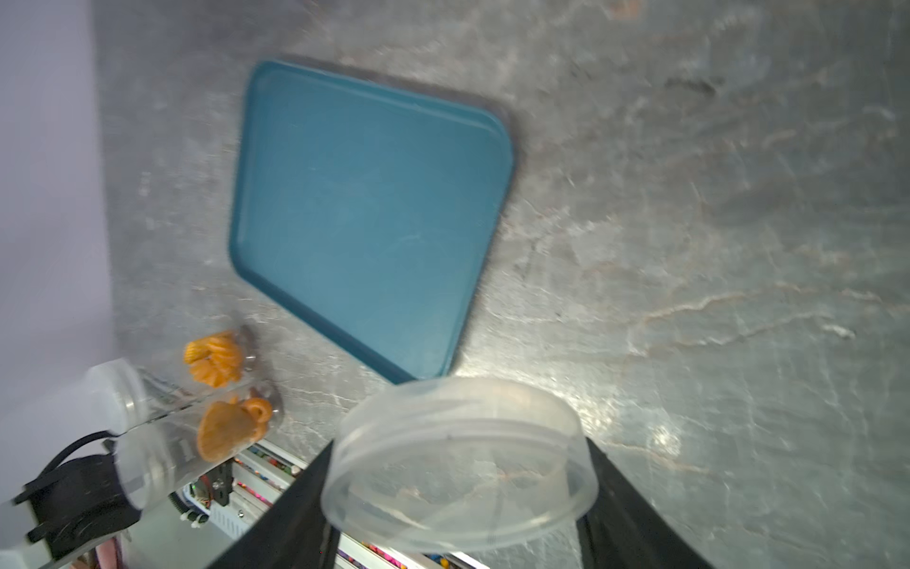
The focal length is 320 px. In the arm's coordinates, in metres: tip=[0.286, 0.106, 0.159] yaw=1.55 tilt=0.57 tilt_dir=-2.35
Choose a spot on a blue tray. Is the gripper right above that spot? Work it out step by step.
Blue tray: at (374, 170)
Going straight down, the gripper lands at: (548, 336)
Offset right in the picture ~ -0.154 m
Offset up in the picture ~ 0.123 m
Picture right, in the arm's axes = (cos(yaw), sin(yaw)) = (cos(1.55), sin(1.55)) = (0.021, 1.000)
Picture up, in the arm's axes = (-sin(yaw), cos(yaw)) = (-1.000, 0.021)
Move = offset right * picture right + offset up * picture up = -0.154 * (0.021, 1.000) + 0.123 * (-1.000, 0.021) = (-0.126, -0.151) m
New position = tip + move = (0.286, 0.106) + (-0.126, -0.151) = (0.160, -0.045) m
Distance to move = sqrt((-0.126)**2 + (-0.151)**2) = 0.197 m
Lined up (within 0.02 m)? 0.197 >= 0.02, so no
